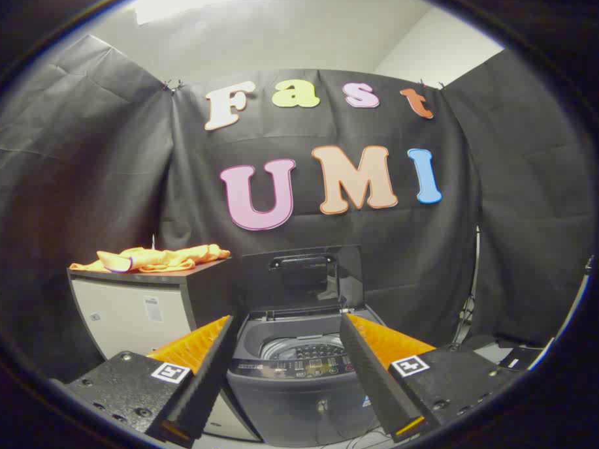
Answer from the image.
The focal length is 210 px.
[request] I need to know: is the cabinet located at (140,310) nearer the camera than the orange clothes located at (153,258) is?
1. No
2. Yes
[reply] 2. Yes
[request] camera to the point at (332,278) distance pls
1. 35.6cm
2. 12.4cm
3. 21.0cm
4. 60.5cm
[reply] 4. 60.5cm
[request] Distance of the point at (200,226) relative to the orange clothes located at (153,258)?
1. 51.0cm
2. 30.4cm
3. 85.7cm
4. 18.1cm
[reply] 1. 51.0cm
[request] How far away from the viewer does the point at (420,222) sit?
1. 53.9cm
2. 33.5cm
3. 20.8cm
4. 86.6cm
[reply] 4. 86.6cm
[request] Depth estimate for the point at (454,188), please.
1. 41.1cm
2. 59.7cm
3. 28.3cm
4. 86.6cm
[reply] 4. 86.6cm
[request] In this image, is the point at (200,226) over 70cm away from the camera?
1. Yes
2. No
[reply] 1. Yes
